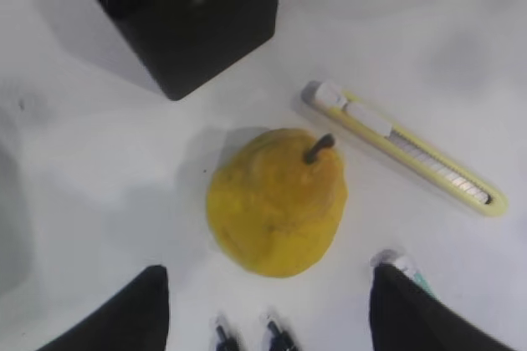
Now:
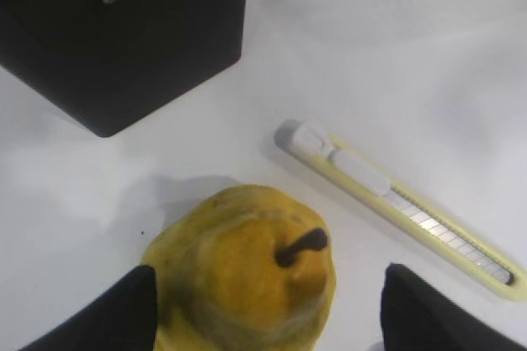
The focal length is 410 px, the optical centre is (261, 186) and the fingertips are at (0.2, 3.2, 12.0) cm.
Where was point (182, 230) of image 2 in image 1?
[238, 157]
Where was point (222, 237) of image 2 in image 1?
[267, 152]
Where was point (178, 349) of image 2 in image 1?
[239, 230]
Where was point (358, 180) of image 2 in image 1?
[366, 125]
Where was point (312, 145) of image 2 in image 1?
[330, 100]
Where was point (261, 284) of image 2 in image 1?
[294, 175]
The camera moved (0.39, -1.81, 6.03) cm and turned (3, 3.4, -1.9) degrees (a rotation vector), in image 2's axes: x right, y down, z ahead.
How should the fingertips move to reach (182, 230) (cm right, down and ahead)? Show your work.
Match in image 1: (238, 157)
Lens distortion: small
Corrected for the turn = (238, 157) rotated by (-3, -3.4, 1.9) degrees = (214, 177)
Disparity in y = 177 - 230 = -53 px
Pixels from centre = 177 - 186 = -9 px
Depth = (focal length * move down - pixels from centre * move ahead) / disparity = (410 * (-1.81) - (-9) * 6.03) / (-53) = (-742.1 - (-54.27)) / (-53) = -687.83 / (-53) = 13.0 cm
Right of the camera = (x - centre x) * depth / focal length = (182 - 261) * 13.0 / 410 = -2.5 cm
Down from the camera = (y - centre y) * depth / focal length = (230 - 186) * 13.0 / 410 = 1.4 cm
From the fingertips = (right, down, depth) - fingertips = (-2.5, 1.4, 13.0) - (0.2, 3.2, 12.0) = (-2.7, -1.8, 1.0) cm
Between the fingers? no
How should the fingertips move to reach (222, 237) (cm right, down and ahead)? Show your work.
Match in image 1: (267, 152)
Lens distortion: small
Corrected for the turn = (267, 152) rotated by (-3, -3.4, 1.9) degrees = (243, 173)
Disparity in y = 173 - 237 = -64 px
Pixels from centre = 173 - 186 = -13 px
Depth = (focal length * move down - pixels from centre * move ahead) / disparity = (410 * (-1.81) - (-13) * 6.03) / (-64) = (-742.1 - (-78.39)) / (-64) = -663.71 / (-64) = 10.4 cm
Right of the camera = (x - centre x) * depth / focal length = (222 - 261) * 10.4 / 410 = -1.0 cm
Down from the camera = (y - centre y) * depth / focal length = (237 - 186) * 10.4 / 410 = 1.3 cm
From the fingertips = (right, down, depth) - fingertips = (-1.0, 1.3, 10.4) - (0.2, 3.2, 12.0) = (-1.2, -1.9, -1.6) cm
Between the fingers? no
